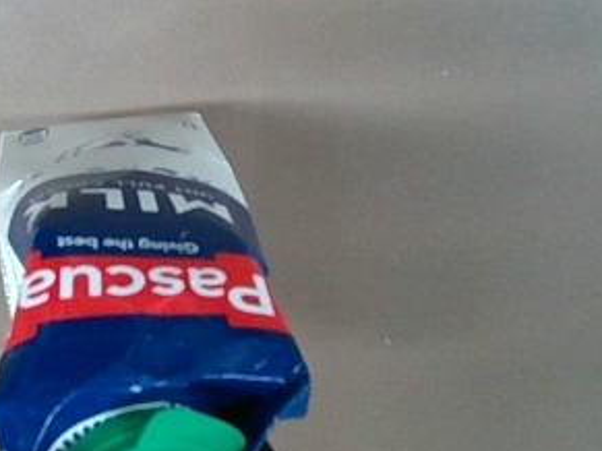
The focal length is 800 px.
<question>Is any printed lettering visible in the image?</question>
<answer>Yes, there is.</answer>
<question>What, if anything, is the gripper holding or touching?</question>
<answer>No gripper fingers can be clearly identified, so it cannot be determined whether anything is being held or touched.</answer>
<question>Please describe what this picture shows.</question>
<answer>The picture shows a blue, white and red Pascual milk carton, seen upside down against a plain brownish surface, with a bright green object at the bottom edge.</answer>
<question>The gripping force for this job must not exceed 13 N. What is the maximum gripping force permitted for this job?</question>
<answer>13 N.</answer>
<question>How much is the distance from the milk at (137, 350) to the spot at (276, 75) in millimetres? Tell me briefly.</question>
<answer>The milk at (137, 350) and the spot at (276, 75) are 245 mm apart.</answer>
